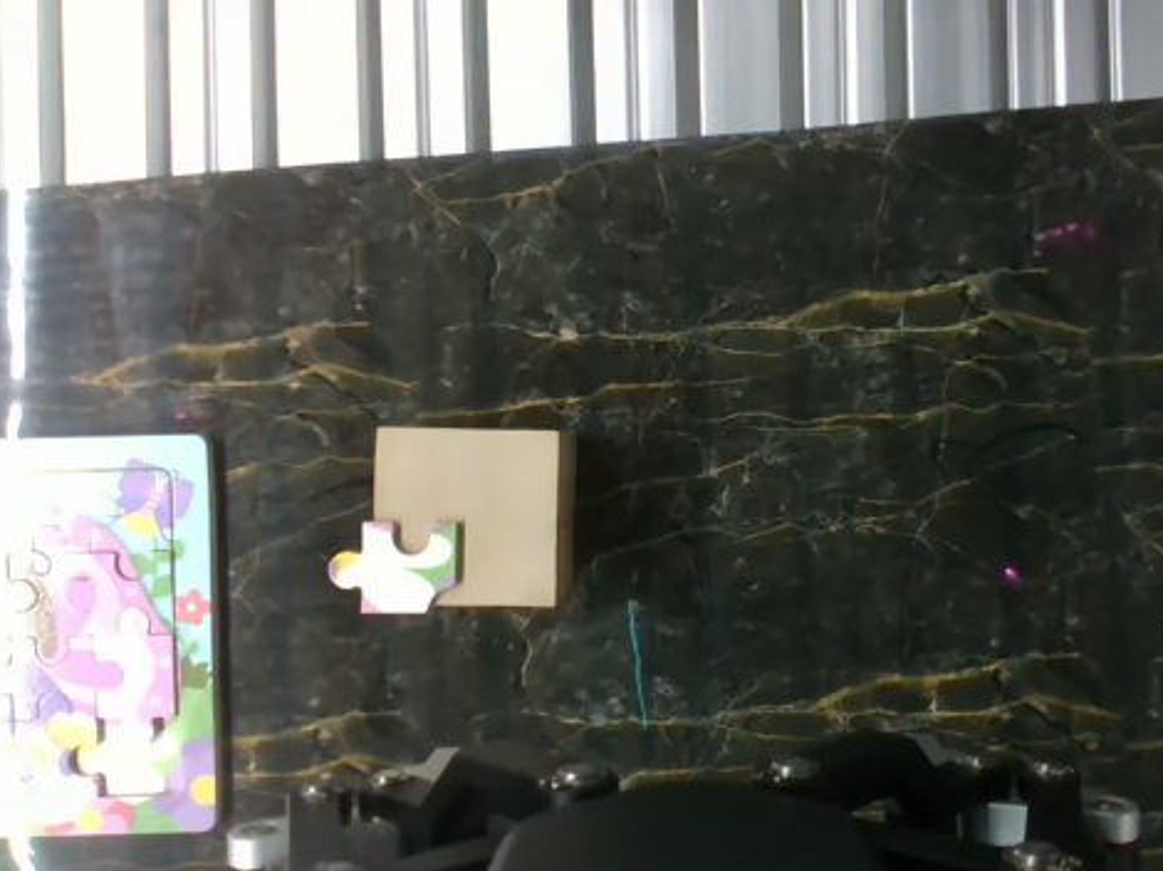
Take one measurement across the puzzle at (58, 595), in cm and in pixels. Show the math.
Real size ≈ 14.5 cm
Edges: (56, 441), (63, 832)
Size in pixels = √((63 - 56)² + (832 - 441)²) = 391 px
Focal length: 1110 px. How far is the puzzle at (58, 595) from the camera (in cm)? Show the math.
Depth = focal length × real size / size in pixels = 1110 × 14.5 / 391 = 41.2 cm
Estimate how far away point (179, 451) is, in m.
0.415
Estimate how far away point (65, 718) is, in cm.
41.4
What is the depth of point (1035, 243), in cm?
42.4
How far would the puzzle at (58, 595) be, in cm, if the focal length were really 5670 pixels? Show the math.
Depth = focal length × real size / size in pixels = 5670 × 14.5 / 391 = 210.3 cm
